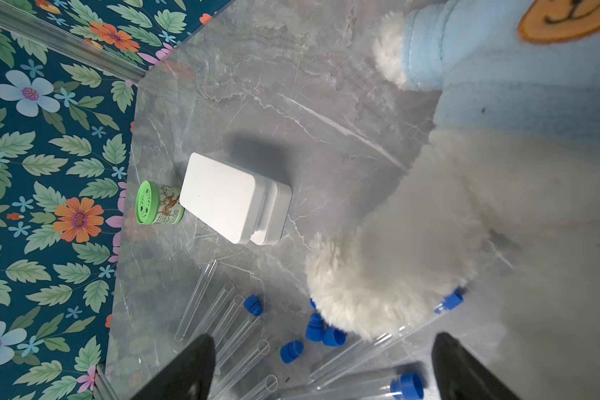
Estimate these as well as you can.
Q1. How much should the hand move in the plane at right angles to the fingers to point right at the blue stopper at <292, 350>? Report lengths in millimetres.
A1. left: 25, then down: 132

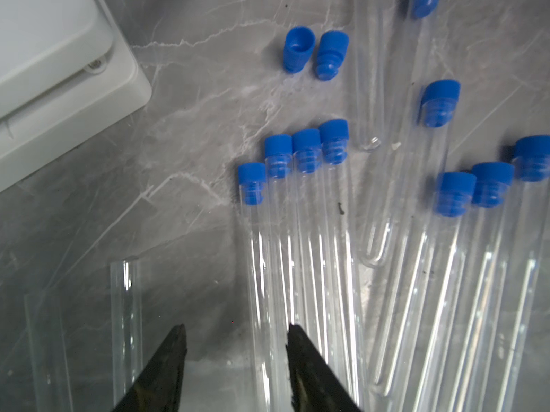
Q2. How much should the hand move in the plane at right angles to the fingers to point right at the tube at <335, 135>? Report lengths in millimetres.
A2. right: 51, then up: 63

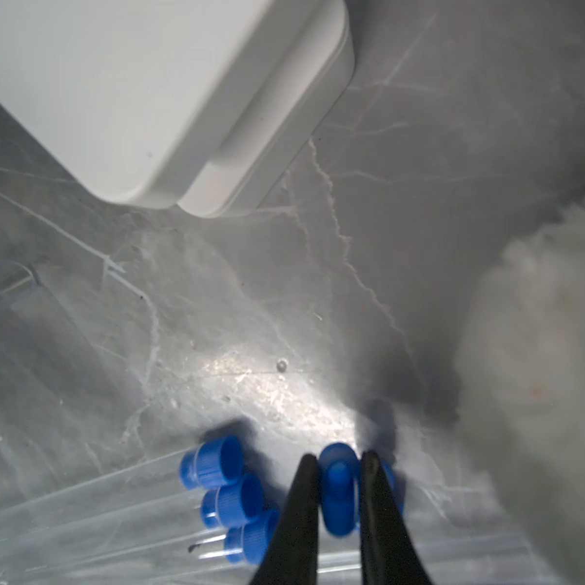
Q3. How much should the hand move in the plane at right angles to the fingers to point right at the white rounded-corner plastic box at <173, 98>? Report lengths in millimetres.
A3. left: 29, then up: 90

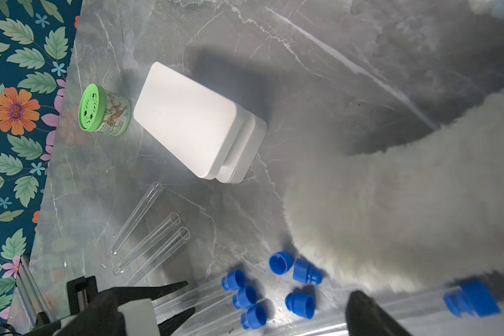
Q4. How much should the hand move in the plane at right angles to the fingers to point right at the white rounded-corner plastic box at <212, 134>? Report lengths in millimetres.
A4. left: 12, then up: 21

